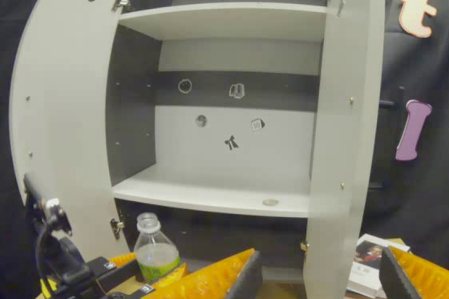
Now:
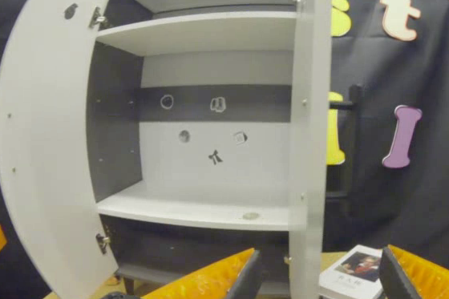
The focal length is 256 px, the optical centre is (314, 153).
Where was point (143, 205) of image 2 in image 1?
[159, 189]
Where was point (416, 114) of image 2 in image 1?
[426, 109]
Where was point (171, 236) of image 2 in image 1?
[182, 220]
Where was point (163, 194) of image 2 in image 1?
[179, 178]
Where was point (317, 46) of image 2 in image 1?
[371, 46]
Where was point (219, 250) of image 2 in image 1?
[230, 235]
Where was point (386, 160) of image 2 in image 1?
[394, 153]
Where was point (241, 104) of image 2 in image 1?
[261, 91]
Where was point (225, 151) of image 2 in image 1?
[242, 137]
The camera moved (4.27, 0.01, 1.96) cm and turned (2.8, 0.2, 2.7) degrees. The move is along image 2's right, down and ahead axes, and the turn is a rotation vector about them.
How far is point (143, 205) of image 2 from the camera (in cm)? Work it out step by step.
Same point in image 1: (159, 189)
Lens distortion: too large to triangulate
Depth ≈ 49.0 cm
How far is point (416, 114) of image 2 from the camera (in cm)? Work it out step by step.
Same point in image 1: (426, 109)
Lens distortion: too large to triangulate
Depth ≈ 96.9 cm
